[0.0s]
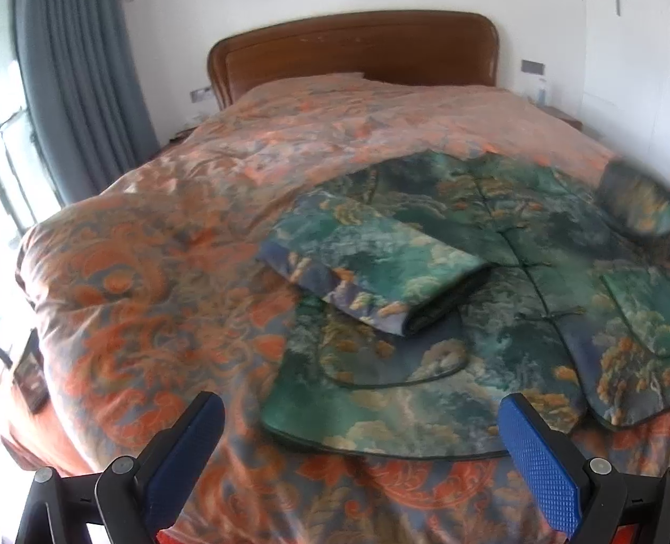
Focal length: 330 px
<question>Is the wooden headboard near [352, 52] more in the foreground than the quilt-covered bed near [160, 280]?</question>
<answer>No</answer>
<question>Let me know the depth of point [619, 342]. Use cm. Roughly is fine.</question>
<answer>26 cm</answer>
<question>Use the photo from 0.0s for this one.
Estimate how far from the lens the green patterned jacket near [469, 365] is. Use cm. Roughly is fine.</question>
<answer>29 cm</answer>
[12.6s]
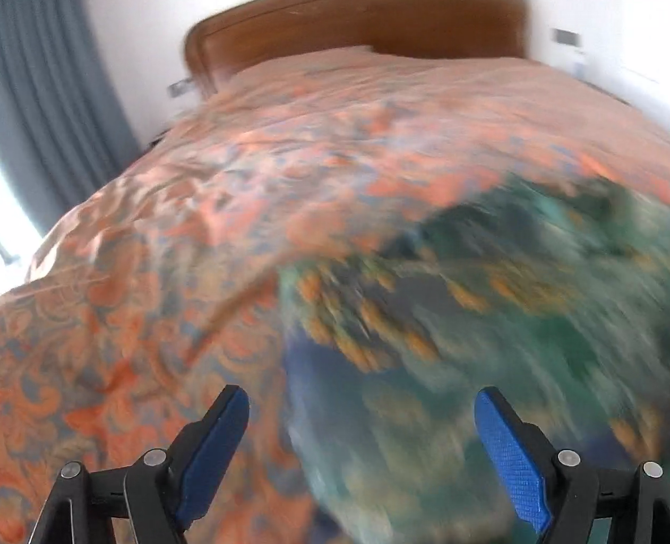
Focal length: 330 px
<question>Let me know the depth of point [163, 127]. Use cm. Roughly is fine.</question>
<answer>213 cm</answer>
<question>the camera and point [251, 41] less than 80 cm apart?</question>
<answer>No</answer>
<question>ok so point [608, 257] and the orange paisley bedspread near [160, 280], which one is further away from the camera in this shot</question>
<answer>The orange paisley bedspread near [160, 280]</answer>
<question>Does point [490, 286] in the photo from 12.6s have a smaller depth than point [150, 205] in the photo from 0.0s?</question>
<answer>Yes</answer>
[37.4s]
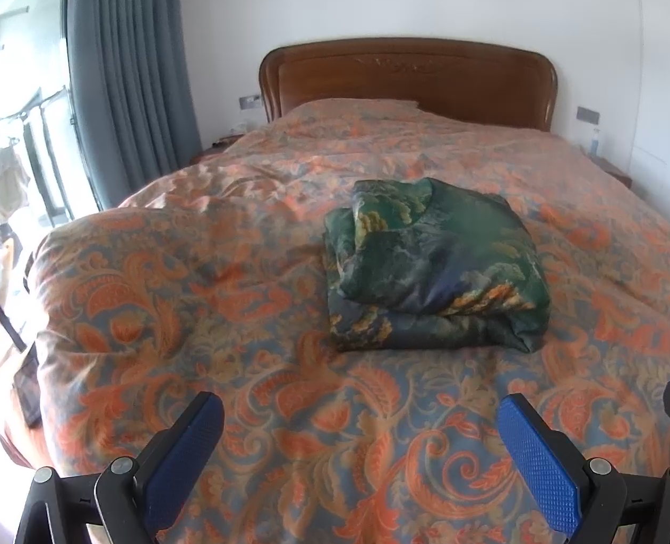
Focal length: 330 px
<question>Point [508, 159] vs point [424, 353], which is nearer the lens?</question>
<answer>Point [424, 353]</answer>
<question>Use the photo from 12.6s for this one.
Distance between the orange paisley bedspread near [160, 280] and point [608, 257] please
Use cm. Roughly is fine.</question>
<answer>51 cm</answer>
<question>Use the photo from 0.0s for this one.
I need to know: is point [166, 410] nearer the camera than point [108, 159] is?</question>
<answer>Yes</answer>
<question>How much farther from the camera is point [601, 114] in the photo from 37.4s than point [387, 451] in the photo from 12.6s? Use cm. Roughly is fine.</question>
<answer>142 cm</answer>
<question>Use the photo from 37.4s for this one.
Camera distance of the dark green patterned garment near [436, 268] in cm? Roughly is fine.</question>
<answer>31 cm</answer>
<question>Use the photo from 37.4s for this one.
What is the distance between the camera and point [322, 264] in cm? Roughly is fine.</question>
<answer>50 cm</answer>
